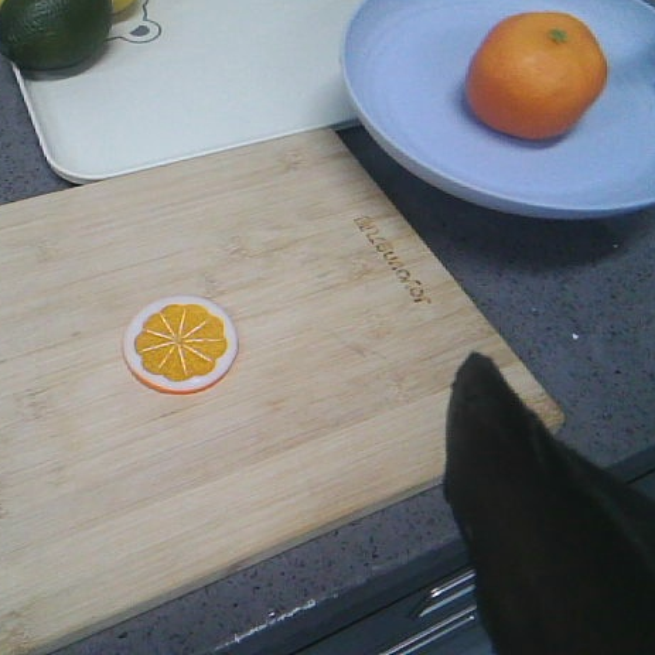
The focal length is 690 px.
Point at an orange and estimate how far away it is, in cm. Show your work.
Pixel: (536, 74)
Opposite edges: (484, 39), (587, 108)
Apparent size = √((587 − 484)² + (108 − 39)²) = 124 px
True size ≈ 7.1 cm
Depth = focal length × true size ÷ apparent size = 690 × 7.1 ÷ 124 = 39.5 cm
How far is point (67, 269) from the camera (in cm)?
38.0
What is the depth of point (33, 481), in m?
0.303
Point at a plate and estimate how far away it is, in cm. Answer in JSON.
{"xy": [415, 36], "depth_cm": 45.7}
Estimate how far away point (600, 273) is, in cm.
40.0
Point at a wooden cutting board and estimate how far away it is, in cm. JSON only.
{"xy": [125, 493], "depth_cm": 30.2}
